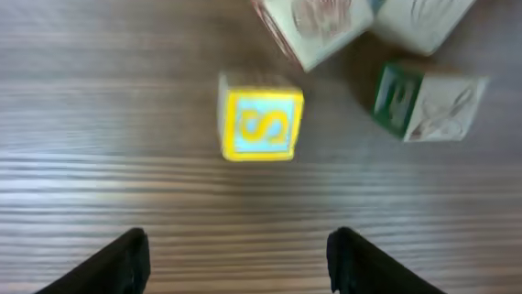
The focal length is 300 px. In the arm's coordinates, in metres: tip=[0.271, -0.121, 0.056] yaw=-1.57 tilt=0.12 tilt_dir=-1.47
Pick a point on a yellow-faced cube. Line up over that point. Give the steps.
Yellow-faced cube: at (259, 99)
Where the gripper would land: (226, 146)
Offset right in the picture ~ 0.011 m
Offset up in the picture ~ 0.035 m
Picture right, in the arm's axes = (cos(yaw), sin(yaw)) = (cos(-1.57), sin(-1.57)) = (0.001, -1.000)
Picture up, in the arm's axes = (-sin(yaw), cos(yaw)) = (1.000, 0.001)
Move = offset right * picture right + offset up * picture up = 0.011 * (0.001, -1.000) + 0.035 * (1.000, 0.001) = (0.035, -0.011) m
Target = tip + move = (0.271, -0.121) + (0.035, -0.011) = (0.306, -0.132) m
Distance to move = sqrt(0.035**2 + (-0.011)**2) = 0.037 m
Lined up before moving (within 0.02 m)? 0.037 >= 0.02, so no
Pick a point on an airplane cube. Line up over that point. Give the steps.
Airplane cube: at (422, 1)
Where the gripper would land: (226, 146)
Offset right in the picture ~ 0.068 m
Offset up in the picture ~ 0.071 m
Picture right, in the arm's axes = (cos(yaw), sin(yaw)) = (cos(-1.57), sin(-1.57)) = (0.001, -1.000)
Picture up, in the arm's axes = (-sin(yaw), cos(yaw)) = (1.000, 0.001)
Move = offset right * picture right + offset up * picture up = 0.068 * (0.001, -1.000) + 0.071 * (1.000, 0.001) = (0.071, -0.068) m
Target = tip + move = (0.271, -0.121) + (0.071, -0.068) = (0.342, -0.189) m
Distance to move = sqrt(0.071**2 + (-0.068)**2) = 0.098 m
Lined up before moving (within 0.02 m)? 0.098 >= 0.02, so no
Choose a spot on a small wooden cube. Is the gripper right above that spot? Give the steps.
Small wooden cube: at (429, 96)
Where the gripper would land: (226, 146)
Offset right in the picture ~ 0.082 m
Offset up in the picture ~ 0.035 m
Picture right, in the arm's axes = (cos(yaw), sin(yaw)) = (cos(-1.57), sin(-1.57)) = (0.001, -1.000)
Picture up, in the arm's axes = (-sin(yaw), cos(yaw)) = (1.000, 0.001)
Move = offset right * picture right + offset up * picture up = 0.082 * (0.001, -1.000) + 0.035 * (1.000, 0.001) = (0.035, -0.082) m
Target = tip + move = (0.271, -0.121) + (0.035, -0.082) = (0.306, -0.203) m
Distance to move = sqrt(0.035**2 + (-0.082)**2) = 0.089 m
Lined up (within 0.02 m)? 0.089 >= 0.02, so no
